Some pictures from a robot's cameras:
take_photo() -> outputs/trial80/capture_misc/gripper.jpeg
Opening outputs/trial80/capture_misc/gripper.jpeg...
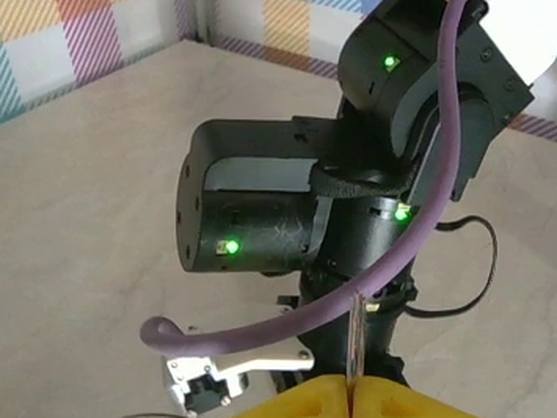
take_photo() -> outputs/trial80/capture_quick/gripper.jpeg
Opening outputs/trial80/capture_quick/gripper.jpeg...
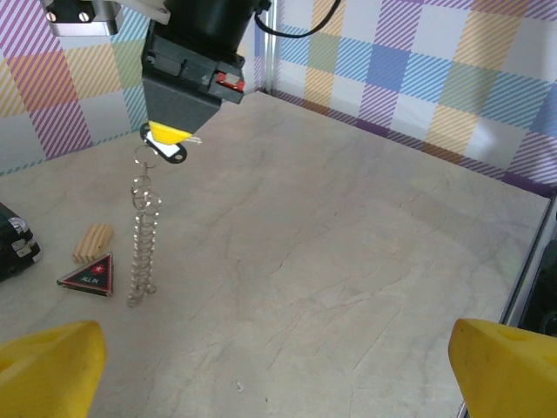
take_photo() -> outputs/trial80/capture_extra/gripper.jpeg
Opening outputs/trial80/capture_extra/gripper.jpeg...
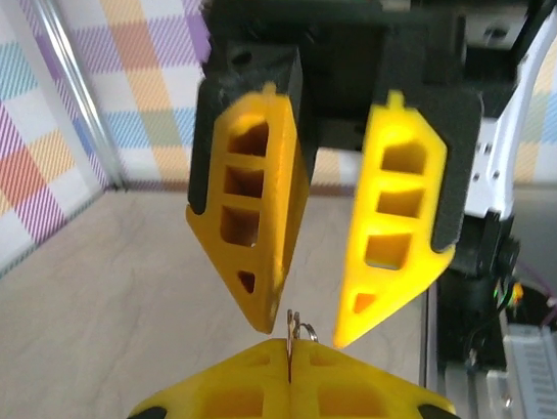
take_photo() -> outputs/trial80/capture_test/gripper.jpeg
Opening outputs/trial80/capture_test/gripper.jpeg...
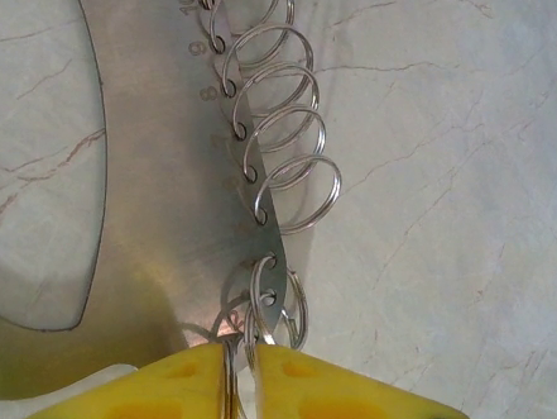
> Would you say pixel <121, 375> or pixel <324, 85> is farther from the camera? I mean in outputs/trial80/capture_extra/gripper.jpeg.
pixel <121, 375>
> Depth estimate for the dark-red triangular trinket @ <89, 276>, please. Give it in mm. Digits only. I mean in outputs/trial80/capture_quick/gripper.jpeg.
400
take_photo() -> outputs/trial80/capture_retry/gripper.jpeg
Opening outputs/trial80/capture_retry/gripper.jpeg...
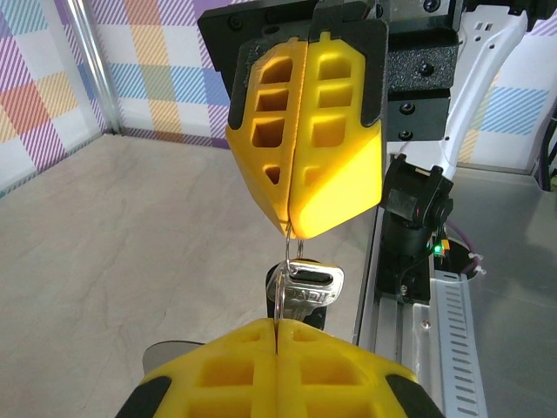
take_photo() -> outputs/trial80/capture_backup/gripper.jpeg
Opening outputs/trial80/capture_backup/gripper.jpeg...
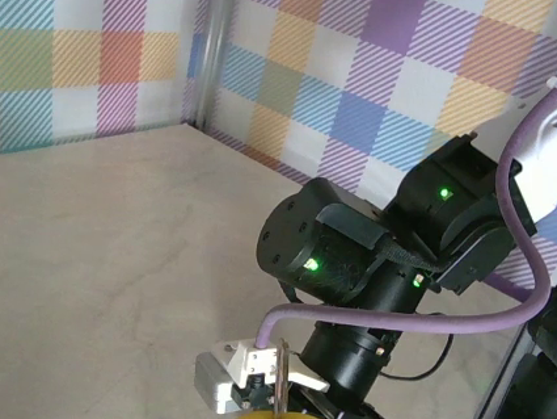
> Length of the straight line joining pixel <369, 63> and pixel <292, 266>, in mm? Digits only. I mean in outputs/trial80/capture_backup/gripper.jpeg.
659
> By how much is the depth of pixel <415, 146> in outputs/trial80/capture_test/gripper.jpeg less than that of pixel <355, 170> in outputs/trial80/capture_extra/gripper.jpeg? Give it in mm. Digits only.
644
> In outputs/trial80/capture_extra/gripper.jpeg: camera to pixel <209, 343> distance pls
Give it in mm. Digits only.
514
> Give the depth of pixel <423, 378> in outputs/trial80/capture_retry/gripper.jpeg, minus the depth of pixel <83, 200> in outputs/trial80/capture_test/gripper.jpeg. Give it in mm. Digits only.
273
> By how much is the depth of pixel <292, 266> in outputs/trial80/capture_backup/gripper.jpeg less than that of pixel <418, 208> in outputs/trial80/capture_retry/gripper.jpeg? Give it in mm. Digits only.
100
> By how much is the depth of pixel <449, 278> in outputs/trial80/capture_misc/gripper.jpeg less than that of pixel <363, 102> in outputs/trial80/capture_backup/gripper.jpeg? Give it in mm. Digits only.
376
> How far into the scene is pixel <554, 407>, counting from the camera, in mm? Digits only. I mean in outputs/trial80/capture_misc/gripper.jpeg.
426
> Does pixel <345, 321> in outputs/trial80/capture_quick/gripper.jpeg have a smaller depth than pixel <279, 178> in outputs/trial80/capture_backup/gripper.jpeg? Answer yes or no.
yes
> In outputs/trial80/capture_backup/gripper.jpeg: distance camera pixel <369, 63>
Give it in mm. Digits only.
893
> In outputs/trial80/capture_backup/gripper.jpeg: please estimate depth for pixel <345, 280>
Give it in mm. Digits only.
327
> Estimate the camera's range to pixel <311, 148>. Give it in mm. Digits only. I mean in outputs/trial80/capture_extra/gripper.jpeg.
142
